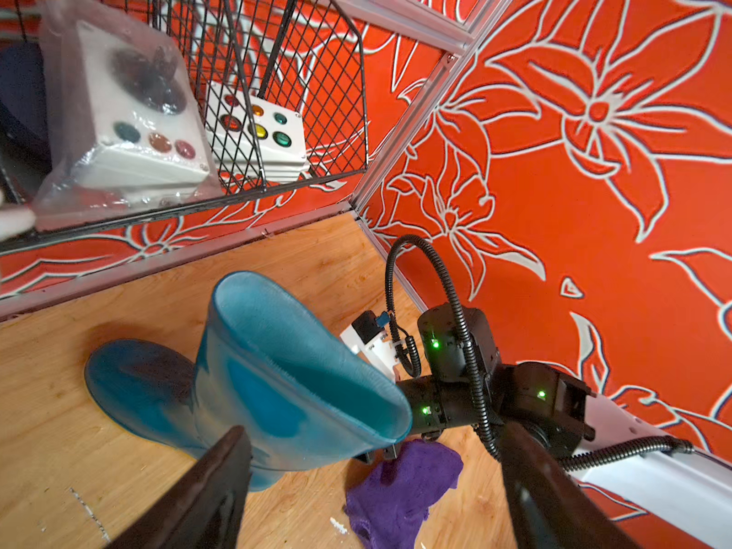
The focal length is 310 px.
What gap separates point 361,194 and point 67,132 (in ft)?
2.12

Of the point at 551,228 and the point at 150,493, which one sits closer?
the point at 150,493

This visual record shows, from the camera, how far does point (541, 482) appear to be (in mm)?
71

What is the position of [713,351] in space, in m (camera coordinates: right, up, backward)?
(0.539, -0.112, -0.467)

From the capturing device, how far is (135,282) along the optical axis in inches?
17.00

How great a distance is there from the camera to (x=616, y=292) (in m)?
0.52

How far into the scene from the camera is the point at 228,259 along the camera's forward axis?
520 mm

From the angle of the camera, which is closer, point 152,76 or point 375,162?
point 152,76

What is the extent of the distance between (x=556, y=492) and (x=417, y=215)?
67.3 cm

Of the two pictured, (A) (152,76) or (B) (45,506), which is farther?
(B) (45,506)

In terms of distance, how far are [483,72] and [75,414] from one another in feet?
2.40

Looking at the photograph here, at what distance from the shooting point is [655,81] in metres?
0.41

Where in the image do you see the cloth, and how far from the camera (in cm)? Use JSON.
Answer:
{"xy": [404, 484], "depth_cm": 42.7}

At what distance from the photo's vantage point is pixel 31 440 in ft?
1.03

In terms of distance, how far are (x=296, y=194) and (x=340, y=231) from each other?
13.1cm

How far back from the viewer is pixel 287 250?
1.950 ft

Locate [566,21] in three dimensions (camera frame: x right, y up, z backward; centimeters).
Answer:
(30.2, 35.7, -44.5)

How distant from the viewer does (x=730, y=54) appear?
1.182ft
